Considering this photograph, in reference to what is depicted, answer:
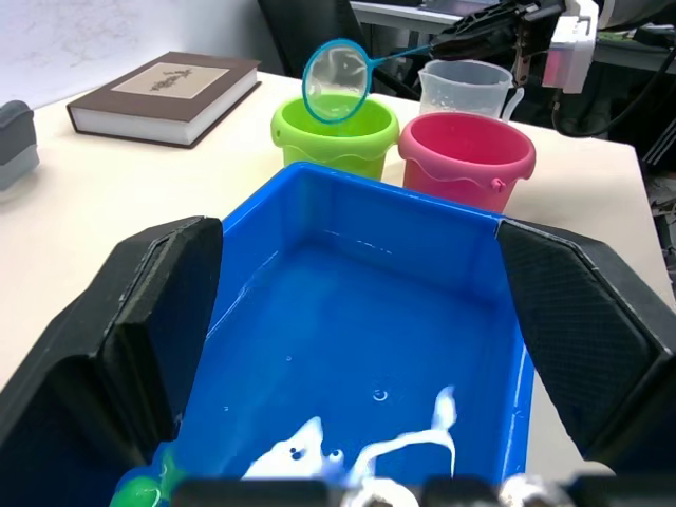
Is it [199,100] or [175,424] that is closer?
[175,424]

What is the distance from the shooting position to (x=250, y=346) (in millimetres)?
272

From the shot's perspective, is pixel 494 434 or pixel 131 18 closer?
pixel 494 434

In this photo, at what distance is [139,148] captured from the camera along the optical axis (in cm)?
53.6

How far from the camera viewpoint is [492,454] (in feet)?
0.563

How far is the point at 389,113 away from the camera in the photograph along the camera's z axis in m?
0.397

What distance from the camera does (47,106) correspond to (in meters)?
0.634

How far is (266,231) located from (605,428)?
26.5cm

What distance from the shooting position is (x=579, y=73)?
31.9cm

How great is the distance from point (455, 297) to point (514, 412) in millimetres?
141

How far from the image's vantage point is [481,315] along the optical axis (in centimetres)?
30.1

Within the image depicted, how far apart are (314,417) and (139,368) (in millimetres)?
190

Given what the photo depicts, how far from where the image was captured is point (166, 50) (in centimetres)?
78.5

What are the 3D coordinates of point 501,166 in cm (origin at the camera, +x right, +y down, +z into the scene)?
(12.9, -6.6, 32.1)

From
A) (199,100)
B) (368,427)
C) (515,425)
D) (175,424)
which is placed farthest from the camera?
(199,100)

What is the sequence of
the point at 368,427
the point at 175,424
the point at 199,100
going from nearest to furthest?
the point at 175,424
the point at 368,427
the point at 199,100

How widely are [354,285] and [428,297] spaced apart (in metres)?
0.059

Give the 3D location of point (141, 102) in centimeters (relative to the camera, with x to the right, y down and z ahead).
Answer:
(-26.7, -20.4, 56.8)

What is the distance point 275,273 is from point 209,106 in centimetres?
33.8

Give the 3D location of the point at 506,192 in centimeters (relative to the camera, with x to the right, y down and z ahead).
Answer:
(13.7, -4.7, 33.1)

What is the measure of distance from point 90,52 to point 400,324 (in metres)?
0.686

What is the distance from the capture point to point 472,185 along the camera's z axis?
328 mm

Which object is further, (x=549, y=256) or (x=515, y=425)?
(x=515, y=425)
